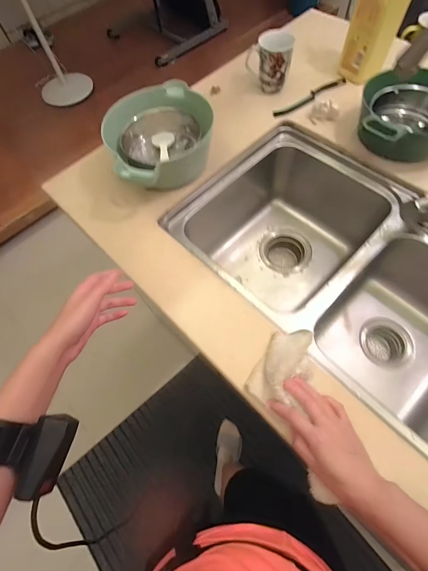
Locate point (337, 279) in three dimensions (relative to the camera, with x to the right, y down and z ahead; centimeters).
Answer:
(23.4, -1.0, 52.8)

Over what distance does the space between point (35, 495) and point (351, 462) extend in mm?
341

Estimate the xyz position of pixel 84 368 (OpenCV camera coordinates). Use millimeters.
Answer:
(-754, 486, 1634)

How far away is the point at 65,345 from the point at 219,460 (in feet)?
3.700

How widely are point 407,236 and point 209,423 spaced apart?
1.128 meters

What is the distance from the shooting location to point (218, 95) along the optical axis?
77.0 centimetres

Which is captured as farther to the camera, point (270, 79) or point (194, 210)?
point (270, 79)

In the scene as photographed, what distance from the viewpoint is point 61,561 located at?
1.172 meters

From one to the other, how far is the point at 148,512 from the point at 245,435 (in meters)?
0.514

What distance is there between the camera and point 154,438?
1.319 meters

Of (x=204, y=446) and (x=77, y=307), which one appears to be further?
(x=204, y=446)

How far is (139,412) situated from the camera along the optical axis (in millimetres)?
1348

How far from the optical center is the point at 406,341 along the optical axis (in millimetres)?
653

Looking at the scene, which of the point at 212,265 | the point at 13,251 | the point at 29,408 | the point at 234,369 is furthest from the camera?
the point at 13,251

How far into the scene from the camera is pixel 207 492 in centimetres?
119.2

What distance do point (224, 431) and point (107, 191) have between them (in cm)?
109.9

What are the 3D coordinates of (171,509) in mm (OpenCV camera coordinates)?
(-179, 945, 1184)

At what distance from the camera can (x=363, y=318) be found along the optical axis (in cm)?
66.6

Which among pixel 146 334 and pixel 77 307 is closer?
pixel 77 307

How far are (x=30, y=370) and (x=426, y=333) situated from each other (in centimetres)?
77.8

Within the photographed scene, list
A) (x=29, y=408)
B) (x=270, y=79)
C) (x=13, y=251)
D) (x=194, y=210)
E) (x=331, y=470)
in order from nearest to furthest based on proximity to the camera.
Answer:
(x=29, y=408), (x=331, y=470), (x=194, y=210), (x=270, y=79), (x=13, y=251)

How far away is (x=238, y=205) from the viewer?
0.786 m

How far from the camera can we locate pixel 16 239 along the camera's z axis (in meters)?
1.688
